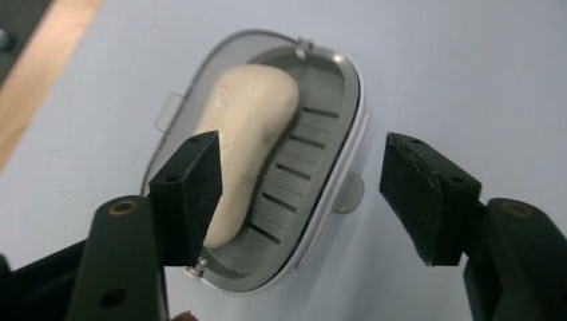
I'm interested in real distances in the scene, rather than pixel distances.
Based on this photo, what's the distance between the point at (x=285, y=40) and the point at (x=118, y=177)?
I get 15.1 cm.
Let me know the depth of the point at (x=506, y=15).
Roughly 19.5 cm from the viewpoint.
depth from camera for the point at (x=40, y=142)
It's 21.1 cm away.
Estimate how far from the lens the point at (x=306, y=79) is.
Somewhere near 19.4 cm.
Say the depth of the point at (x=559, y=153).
The point at (x=559, y=153) sits about 17.8 cm away.
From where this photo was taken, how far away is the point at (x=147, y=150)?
20.3 cm, roughly.
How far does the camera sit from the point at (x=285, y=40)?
The depth is 20.4 cm.
